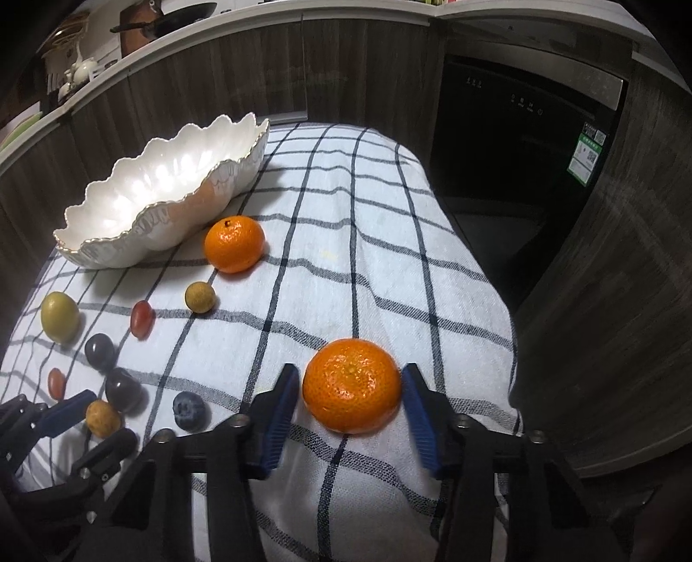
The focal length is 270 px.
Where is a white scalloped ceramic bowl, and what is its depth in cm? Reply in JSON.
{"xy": [159, 196], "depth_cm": 27.3}
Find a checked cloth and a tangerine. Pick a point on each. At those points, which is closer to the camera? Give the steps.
Checked cloth: pixel (363, 256), depth ≈ 18.2 cm
Tangerine: pixel (351, 381), depth ≈ 10.1 cm
Compare the depths: 10.1 < 18.2
Answer: tangerine
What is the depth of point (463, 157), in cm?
56.9
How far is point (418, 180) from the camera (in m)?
0.256
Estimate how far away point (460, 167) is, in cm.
60.5
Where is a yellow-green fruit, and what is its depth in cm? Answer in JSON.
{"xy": [200, 297], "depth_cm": 15.5}
